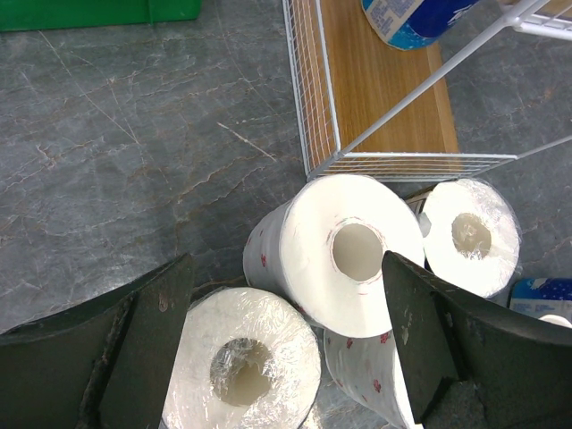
Which of the patterned roll at (344, 246) or the plastic-wrapped roll at (242, 362) has the larger y coordinate if y increases upward in the image? the patterned roll
To carry something from the plastic-wrapped roll at (242, 362) over to the patterned roll at (344, 246), which direction in the camera image does the arm travel, left or right? right
Which side of the patterned roll at (344, 246) needs a block so the plastic-wrapped roll at (242, 362) can't slide sideways into it, right or left, from the camera's view? left
